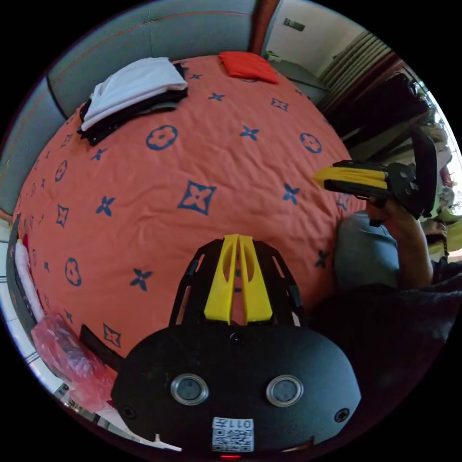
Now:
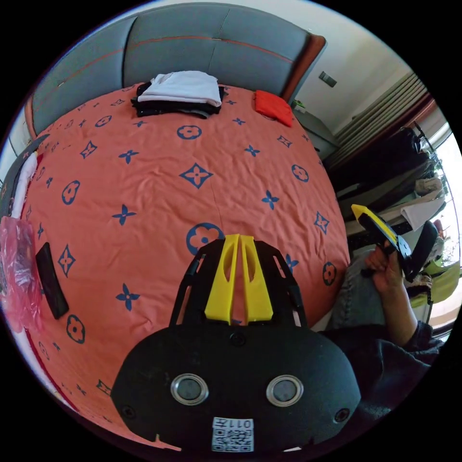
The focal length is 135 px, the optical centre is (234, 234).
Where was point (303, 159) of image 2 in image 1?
[307, 122]
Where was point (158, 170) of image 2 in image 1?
[149, 210]
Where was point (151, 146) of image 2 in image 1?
[125, 179]
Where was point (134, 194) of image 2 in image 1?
[139, 252]
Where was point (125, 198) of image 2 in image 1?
[131, 260]
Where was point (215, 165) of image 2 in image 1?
[213, 172]
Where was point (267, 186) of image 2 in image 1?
[283, 177]
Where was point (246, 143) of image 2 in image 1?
[238, 125]
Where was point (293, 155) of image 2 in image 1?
[296, 121]
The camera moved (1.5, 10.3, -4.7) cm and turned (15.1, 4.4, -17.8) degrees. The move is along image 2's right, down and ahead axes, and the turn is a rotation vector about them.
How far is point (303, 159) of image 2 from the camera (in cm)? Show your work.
Match in image 1: (307, 122)
Lens distortion: too large to triangulate
Depth by eye ≈ 39.9 cm
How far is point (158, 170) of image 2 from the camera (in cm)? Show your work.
Match in image 1: (149, 210)
Lens distortion: too large to triangulate
Depth by eye ≈ 24.4 cm
